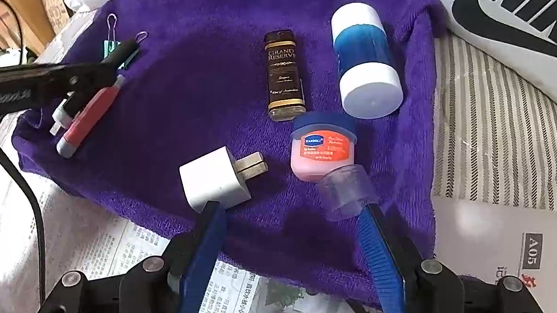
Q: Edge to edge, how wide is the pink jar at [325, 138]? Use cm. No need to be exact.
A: 3 cm.
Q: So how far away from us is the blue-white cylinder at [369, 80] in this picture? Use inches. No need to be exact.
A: 6 in.
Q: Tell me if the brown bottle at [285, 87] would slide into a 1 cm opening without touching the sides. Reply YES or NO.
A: NO.
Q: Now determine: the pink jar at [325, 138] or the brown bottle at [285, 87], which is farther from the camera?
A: The brown bottle.
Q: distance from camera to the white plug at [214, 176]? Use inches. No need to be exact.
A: 5 in.
